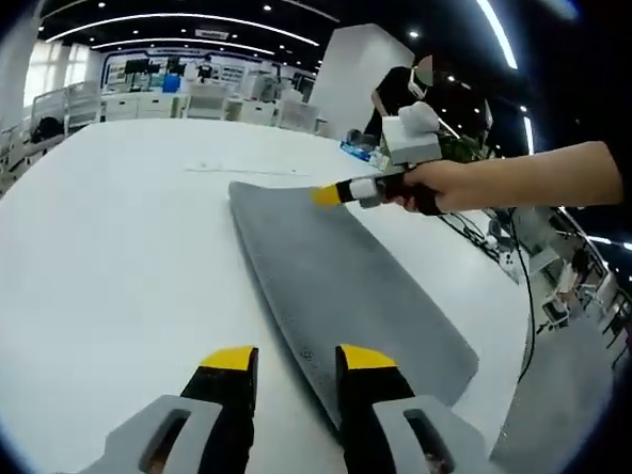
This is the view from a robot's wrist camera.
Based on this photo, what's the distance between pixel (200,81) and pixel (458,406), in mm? 3465 millimetres
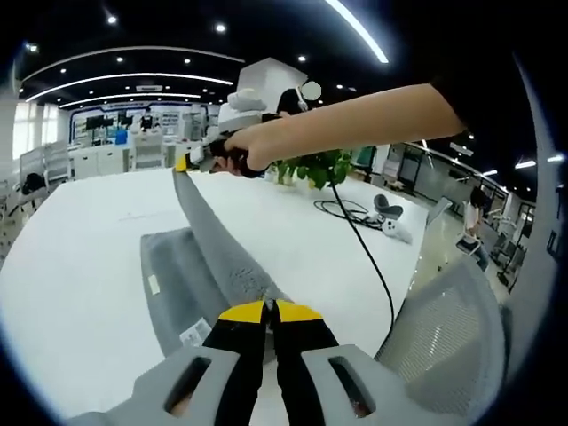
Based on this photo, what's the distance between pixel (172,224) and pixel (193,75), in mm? 5228 millimetres
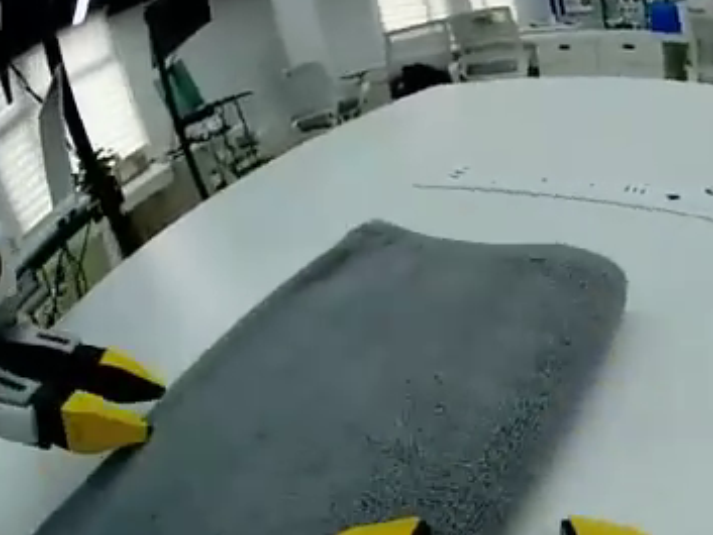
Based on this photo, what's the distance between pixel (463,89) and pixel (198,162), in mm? 1619 millimetres
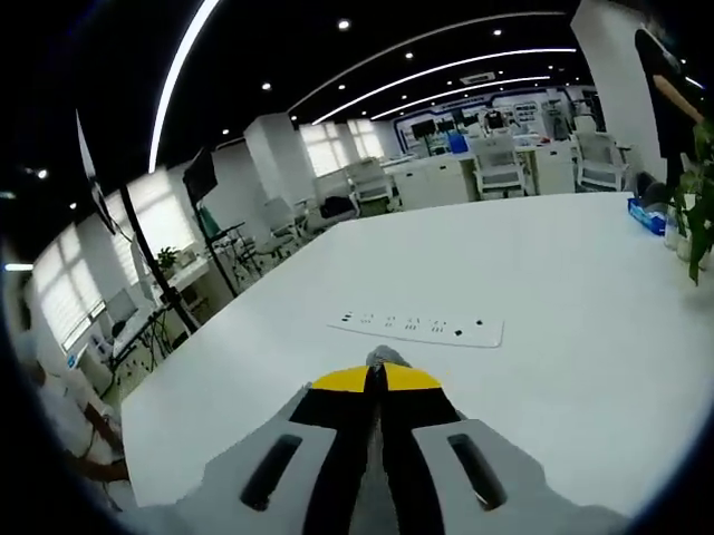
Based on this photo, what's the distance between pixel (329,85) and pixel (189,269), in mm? 4140 millimetres
